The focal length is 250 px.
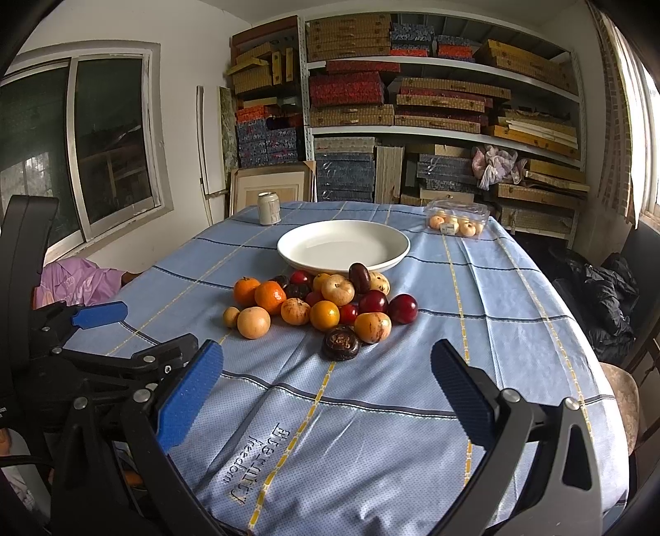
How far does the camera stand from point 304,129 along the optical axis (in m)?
1.477

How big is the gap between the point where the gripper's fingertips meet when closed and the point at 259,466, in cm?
14.3

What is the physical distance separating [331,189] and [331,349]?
1.505 m

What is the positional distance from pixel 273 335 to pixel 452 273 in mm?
332

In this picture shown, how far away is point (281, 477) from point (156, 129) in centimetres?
174.6

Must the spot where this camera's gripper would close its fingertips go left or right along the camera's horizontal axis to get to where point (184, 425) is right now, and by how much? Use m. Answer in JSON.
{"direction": "left", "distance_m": 0.052}

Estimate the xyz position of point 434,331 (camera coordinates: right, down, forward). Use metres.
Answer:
(0.143, 0.080, 0.307)

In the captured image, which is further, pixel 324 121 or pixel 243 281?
pixel 324 121

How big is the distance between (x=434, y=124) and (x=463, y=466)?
1.563 m

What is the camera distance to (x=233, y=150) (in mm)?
1712

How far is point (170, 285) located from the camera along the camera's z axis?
43.6 centimetres

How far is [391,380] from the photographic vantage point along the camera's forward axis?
246 millimetres

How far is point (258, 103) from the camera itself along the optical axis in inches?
61.85

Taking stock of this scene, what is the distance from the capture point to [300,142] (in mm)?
1588

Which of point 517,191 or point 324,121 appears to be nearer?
point 517,191

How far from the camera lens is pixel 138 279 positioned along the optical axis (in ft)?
1.471

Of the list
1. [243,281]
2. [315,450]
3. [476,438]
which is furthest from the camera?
[243,281]

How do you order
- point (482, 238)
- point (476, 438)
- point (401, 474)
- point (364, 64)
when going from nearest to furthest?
point (476, 438) → point (401, 474) → point (482, 238) → point (364, 64)

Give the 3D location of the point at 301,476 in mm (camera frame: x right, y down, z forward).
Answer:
(-20, 165, 154)

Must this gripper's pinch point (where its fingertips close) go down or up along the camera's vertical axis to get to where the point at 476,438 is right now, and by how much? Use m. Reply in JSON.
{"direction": "down", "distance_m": 0.022}

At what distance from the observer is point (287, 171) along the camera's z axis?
156.6cm

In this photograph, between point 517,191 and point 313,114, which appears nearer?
point 517,191

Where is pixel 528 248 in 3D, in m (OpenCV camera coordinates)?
(1.285, -0.146, 1.227)

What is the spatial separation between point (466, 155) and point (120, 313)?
69.82 inches

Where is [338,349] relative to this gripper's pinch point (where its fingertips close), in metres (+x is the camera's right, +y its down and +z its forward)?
(0.012, 0.049, 0.141)

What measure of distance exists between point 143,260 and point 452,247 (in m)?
1.489

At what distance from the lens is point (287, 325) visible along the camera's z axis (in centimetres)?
33.7
